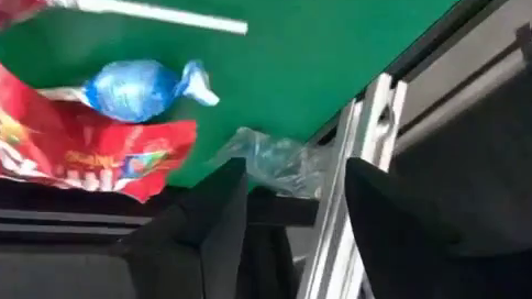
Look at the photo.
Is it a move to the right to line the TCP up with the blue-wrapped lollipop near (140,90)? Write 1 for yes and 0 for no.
0
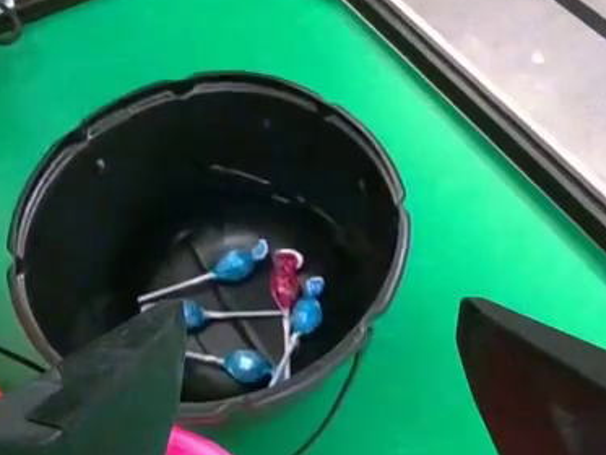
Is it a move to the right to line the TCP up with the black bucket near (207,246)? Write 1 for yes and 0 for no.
0
